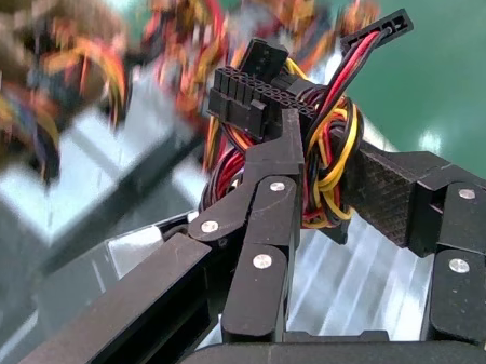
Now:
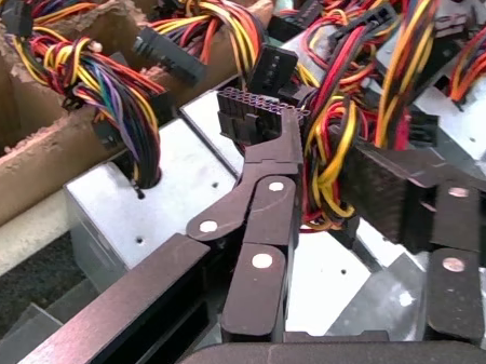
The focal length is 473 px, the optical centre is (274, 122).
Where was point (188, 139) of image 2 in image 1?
[75, 151]
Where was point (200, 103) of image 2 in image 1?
[83, 120]
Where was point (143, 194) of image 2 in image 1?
[49, 188]
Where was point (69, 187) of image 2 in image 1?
out of view
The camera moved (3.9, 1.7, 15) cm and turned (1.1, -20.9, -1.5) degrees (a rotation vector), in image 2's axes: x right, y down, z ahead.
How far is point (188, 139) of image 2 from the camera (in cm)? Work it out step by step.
In image 1: (75, 151)
Lens distortion: small
Without the rotation = (75, 151) rotated by (-1.1, 20.9, 1.5) degrees = (257, 155)
Shift in x = 257 - 188 = 69 px
Pixels from centre = 257 - 274 = -17 px
Depth = (focal length · move right - pixels from centre · move ahead) / shift = (473 · 3.9 - (-17) · 15) / 69 = (1844.7 - (-255)) / 69 = 2099.7 / 69 = 30.4 cm
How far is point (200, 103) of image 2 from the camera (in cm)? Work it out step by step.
In image 1: (83, 120)
Lens distortion: small
Without the rotation = (83, 120) rotated by (-1.1, 20.9, 1.5) degrees = (265, 127)
Shift in x = 265 - 200 = 65 px
Pixels from centre = 265 - 274 = -9 px
Depth = (focal length · move right - pixels from centre · move ahead) / shift = (473 · 3.9 - (-9) · 15) / 65 = (1844.7 - (-135)) / 65 = 1979.7 / 65 = 30.5 cm
